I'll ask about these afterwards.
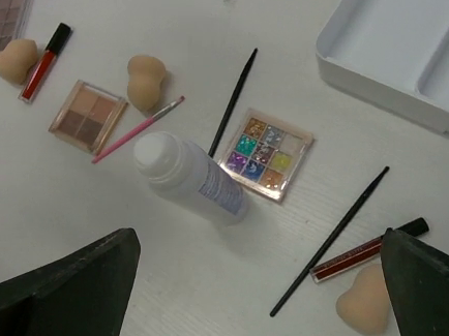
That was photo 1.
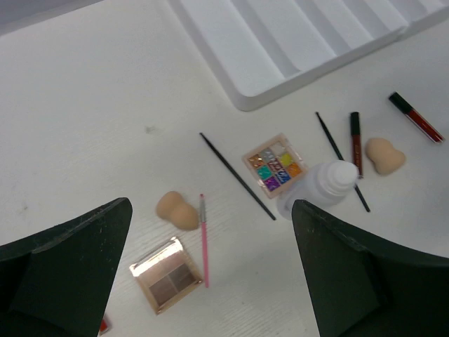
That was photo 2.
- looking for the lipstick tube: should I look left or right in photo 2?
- right
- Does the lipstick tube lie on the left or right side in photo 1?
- left
